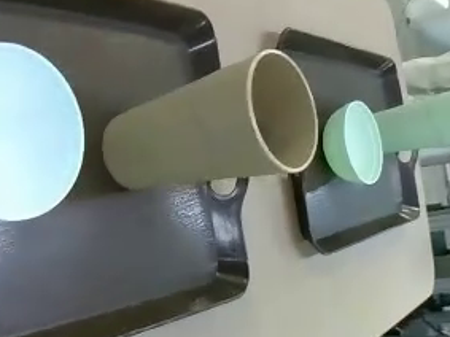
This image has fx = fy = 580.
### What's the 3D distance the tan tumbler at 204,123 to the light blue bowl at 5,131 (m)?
Looks like 0.136 m.

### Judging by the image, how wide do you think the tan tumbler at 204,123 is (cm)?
Around 7.1 cm across.

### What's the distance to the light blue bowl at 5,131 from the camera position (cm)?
It's roughly 35.1 cm from the lens.

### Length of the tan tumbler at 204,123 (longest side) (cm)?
I'd guess 17.2 cm.

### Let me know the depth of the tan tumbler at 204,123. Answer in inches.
It's 15.0 in away.

